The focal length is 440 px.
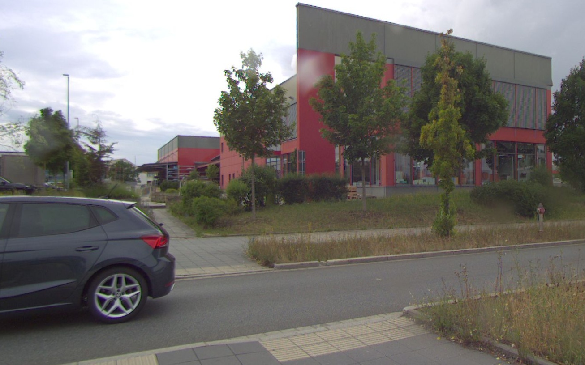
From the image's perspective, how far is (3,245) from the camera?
4995mm

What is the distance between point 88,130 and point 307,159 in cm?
1141

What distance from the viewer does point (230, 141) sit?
17813 millimetres

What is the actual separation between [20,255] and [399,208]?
1755cm

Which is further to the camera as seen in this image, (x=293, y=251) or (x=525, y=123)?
(x=525, y=123)

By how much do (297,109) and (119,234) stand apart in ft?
71.2

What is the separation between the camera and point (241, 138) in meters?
17.1

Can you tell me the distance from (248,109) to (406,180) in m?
16.3

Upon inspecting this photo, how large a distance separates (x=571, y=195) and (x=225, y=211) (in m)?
23.7

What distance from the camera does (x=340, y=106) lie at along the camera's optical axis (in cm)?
1791

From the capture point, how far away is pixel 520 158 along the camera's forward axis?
38.4 meters

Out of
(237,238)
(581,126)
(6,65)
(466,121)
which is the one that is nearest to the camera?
(237,238)

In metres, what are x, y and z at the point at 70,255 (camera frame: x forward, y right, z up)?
(5.12, -2.36, -0.76)

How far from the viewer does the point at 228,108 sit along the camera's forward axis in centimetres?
1709

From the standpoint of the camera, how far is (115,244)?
17.5 ft

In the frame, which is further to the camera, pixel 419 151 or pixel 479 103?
pixel 419 151

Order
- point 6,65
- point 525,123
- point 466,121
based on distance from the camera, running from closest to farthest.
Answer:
point 6,65 < point 466,121 < point 525,123

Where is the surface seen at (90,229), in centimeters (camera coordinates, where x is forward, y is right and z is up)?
(552, -234, -53)

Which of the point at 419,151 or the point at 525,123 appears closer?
the point at 419,151

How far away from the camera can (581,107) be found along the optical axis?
25693 millimetres

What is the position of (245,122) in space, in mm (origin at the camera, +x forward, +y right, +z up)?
(16755, -1698, 2149)

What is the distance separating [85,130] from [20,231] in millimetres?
19832

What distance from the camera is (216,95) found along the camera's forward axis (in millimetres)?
16744
